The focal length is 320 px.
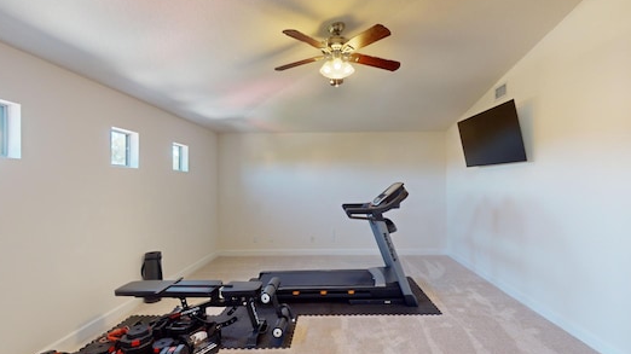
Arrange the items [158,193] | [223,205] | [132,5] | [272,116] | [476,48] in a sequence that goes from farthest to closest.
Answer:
[223,205], [272,116], [158,193], [476,48], [132,5]

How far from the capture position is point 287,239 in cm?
617

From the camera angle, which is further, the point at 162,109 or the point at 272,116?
the point at 272,116

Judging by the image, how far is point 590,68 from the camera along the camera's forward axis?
8.52 ft

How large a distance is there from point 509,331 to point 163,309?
3.49 metres

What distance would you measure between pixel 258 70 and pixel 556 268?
3.56 m

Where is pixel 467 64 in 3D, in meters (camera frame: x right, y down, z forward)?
(1.75, -1.29, 3.64)

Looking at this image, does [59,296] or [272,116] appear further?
[272,116]

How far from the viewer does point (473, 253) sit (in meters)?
4.88

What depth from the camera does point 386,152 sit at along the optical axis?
611 centimetres

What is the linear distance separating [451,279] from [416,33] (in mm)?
3282

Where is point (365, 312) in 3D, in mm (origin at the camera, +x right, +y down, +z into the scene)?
(545, 1447, 3416)

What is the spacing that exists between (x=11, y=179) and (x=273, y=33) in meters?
2.18

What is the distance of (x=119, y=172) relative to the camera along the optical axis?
138 inches

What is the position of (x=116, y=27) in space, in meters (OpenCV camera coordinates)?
(-1.36, -1.03, 2.30)

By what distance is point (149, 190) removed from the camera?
4065 millimetres

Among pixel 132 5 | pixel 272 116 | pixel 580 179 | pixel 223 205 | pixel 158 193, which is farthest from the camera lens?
pixel 223 205

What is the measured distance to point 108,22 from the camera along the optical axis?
2.23m

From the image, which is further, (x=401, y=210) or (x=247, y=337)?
(x=401, y=210)

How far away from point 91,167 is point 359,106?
3429 millimetres

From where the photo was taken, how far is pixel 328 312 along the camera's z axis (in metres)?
3.43

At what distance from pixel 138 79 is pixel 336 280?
305 centimetres

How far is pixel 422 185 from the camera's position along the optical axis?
19.8ft
